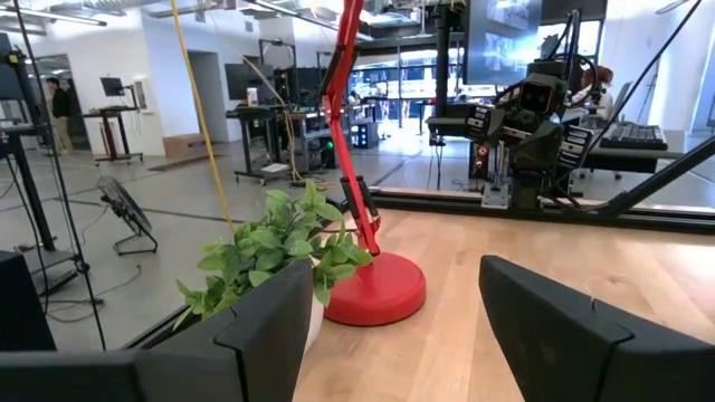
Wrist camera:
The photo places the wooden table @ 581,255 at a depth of 544 mm.
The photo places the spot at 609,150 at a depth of 1037 mm.
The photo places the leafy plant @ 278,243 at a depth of 295 mm.
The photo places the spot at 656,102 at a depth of 4562 mm.
